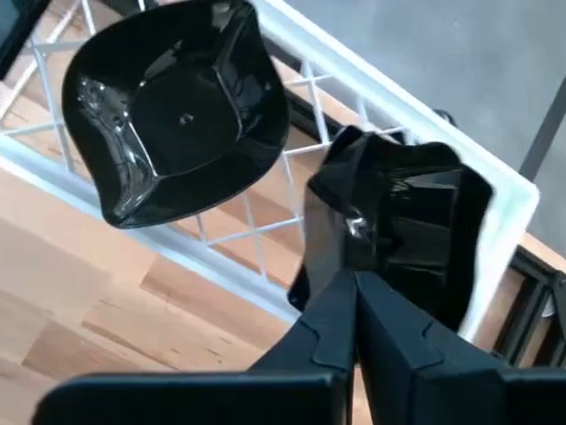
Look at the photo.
Question: On a centred gripper, which side is a bumper pad against the wavy-edged glossy black dish seen at 174,115 least needed, right or left?
Answer: right

Question: Moving the wavy-edged glossy black dish seen at 174,115 away from the photo's centre by pulling: which side is the puller on, right or left?
Answer: left

